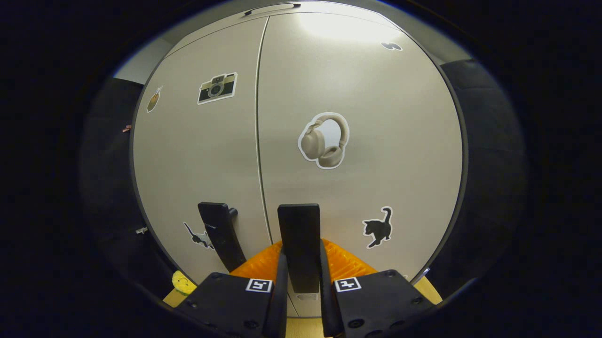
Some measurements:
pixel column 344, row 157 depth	0.139 m
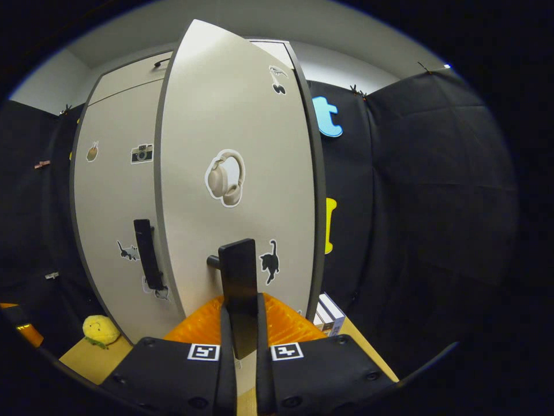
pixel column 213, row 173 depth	0.112 m
